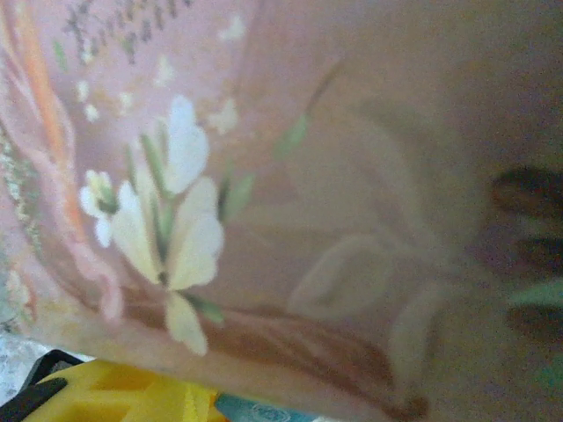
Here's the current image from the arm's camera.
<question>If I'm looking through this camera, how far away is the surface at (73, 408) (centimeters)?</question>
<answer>Around 5.7 cm</answer>
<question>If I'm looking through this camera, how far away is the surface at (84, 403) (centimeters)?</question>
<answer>Around 5.8 cm</answer>
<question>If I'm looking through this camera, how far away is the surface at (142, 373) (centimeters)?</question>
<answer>Around 7.0 cm</answer>
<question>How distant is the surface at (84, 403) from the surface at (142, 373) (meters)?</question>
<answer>Around 0.013 m</answer>
